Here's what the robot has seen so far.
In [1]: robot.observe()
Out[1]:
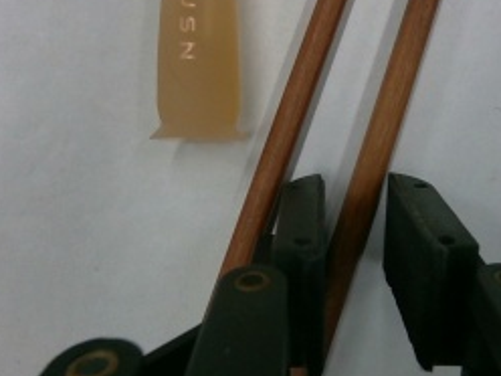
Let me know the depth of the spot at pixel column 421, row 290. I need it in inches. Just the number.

2.8

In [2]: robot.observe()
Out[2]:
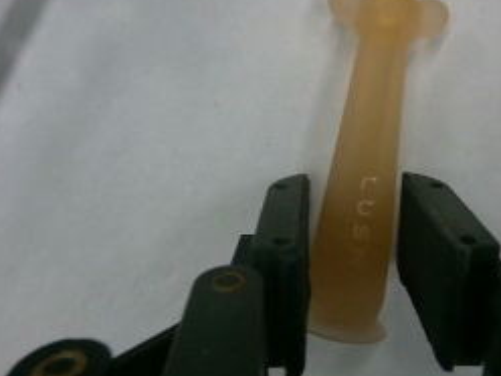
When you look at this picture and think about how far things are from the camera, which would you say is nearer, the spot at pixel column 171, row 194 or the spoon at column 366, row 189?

spoon at column 366, row 189

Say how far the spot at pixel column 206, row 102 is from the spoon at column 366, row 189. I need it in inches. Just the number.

1.9

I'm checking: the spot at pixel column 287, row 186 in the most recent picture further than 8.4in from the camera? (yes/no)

no

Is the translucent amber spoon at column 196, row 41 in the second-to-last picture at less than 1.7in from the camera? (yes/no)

no

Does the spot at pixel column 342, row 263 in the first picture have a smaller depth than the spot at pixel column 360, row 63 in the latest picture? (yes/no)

no

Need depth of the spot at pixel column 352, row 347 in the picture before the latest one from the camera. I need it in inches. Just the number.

4.4

